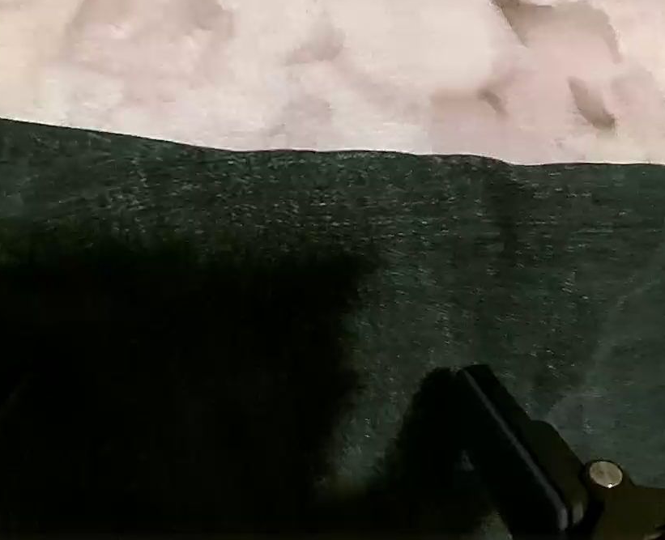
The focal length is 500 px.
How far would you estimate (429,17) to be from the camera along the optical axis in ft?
0.386

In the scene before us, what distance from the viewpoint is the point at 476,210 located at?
0.118 metres

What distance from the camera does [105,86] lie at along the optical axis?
0.352ft

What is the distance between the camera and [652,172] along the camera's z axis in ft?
0.417

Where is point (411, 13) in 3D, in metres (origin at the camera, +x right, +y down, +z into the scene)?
(0.023, -0.066, 0.117)

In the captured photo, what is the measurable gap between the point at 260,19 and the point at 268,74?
0.016m

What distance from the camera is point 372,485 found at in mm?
117

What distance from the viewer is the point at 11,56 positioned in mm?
103

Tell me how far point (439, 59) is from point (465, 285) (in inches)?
2.25

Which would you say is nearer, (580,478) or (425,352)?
(580,478)

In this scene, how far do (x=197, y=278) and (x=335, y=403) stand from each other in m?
0.044

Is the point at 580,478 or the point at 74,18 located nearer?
the point at 580,478

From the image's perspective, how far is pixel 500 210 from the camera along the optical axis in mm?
119

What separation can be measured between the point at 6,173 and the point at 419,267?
0.105m

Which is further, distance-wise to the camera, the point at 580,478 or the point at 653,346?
the point at 653,346

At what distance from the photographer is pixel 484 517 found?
120mm

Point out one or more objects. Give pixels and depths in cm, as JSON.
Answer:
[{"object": "pants", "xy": [241, 192], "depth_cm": 11.2}]

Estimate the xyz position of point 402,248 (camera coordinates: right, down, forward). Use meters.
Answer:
(0.017, -0.005, 0.117)
